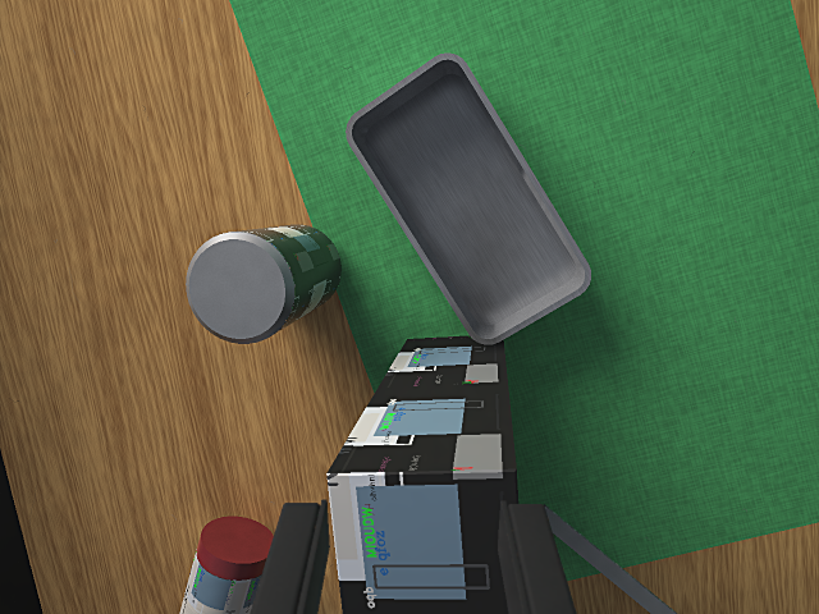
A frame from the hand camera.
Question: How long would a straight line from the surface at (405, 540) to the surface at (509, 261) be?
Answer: 25.3 cm.

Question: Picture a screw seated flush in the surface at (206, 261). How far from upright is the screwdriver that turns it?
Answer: 1°.

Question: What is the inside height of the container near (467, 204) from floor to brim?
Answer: 4.4 cm.

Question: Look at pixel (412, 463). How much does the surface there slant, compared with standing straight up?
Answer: 0°.

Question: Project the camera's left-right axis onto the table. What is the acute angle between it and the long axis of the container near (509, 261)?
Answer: 57°.

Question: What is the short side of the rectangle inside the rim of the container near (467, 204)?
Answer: 8.3 cm.

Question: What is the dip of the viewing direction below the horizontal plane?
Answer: 78°.

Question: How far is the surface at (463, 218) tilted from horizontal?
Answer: 0°.

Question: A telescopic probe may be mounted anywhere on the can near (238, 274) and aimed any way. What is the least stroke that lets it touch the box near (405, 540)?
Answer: 6.6 cm.

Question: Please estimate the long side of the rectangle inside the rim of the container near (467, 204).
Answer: 17.1 cm.

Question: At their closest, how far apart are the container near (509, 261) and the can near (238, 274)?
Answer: 5.6 cm.

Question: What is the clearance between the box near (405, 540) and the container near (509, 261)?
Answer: 0.3 cm.

